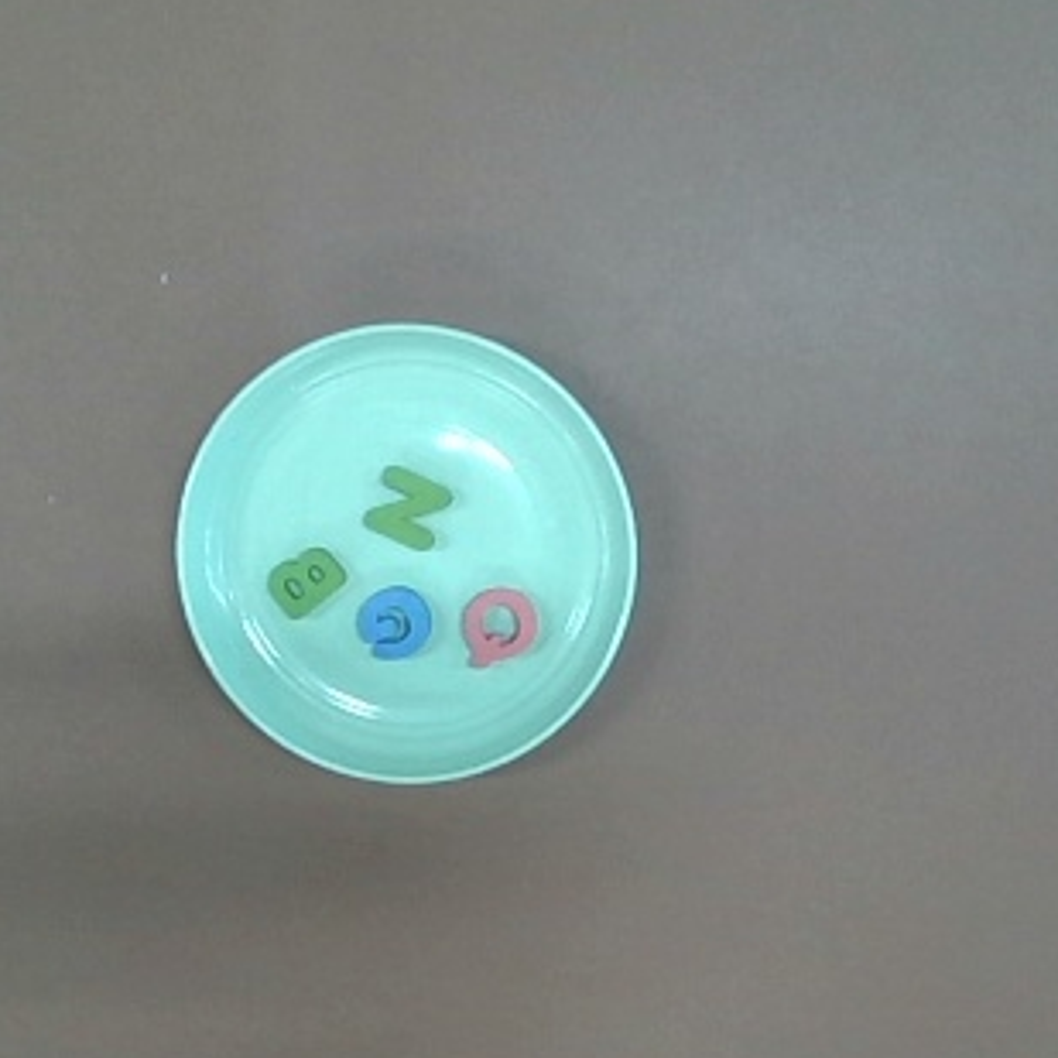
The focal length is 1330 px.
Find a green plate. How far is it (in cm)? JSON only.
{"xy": [409, 549], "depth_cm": 59.1}
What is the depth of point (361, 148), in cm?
56.4
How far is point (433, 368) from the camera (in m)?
0.574
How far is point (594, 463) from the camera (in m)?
0.570
